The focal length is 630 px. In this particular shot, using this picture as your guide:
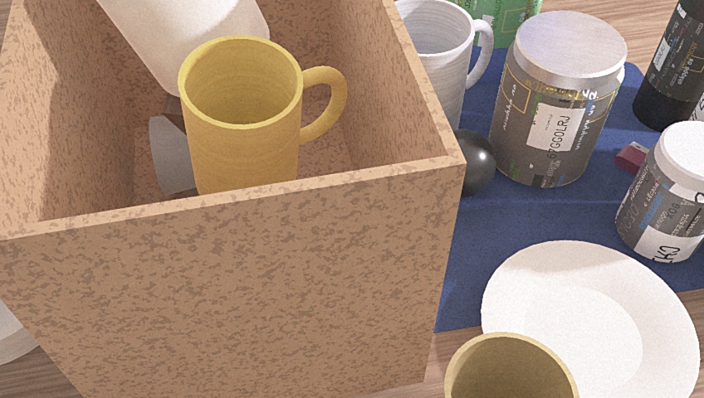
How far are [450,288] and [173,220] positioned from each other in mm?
276

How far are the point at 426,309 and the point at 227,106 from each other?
7.05 inches

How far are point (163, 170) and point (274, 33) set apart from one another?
0.15m

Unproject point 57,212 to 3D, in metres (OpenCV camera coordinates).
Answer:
(-0.157, 0.007, 0.336)

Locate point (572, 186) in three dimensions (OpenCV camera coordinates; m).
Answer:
(0.189, -0.010, 0.542)

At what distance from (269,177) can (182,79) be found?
0.07 meters

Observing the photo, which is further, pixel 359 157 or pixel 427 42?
pixel 427 42

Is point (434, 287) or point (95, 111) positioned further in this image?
point (95, 111)

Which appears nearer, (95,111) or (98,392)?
(98,392)

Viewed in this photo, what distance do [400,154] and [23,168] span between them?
19.2 cm

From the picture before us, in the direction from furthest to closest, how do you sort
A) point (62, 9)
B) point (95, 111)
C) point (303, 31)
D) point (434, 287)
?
1. point (303, 31)
2. point (95, 111)
3. point (62, 9)
4. point (434, 287)

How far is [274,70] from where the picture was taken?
373 millimetres

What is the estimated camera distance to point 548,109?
18.49 inches

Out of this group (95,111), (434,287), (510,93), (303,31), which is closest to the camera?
(434,287)

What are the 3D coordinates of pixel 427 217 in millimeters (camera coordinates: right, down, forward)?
(34, 8, 286)

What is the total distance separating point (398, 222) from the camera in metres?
0.28

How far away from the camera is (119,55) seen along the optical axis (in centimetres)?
52.6

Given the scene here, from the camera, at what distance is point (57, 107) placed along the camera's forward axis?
0.37m

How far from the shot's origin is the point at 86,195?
1.298 feet

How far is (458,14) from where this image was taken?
0.53 m

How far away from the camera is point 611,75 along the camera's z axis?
45.3 centimetres

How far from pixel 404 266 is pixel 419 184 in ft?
0.20

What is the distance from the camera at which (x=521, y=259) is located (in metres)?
0.47
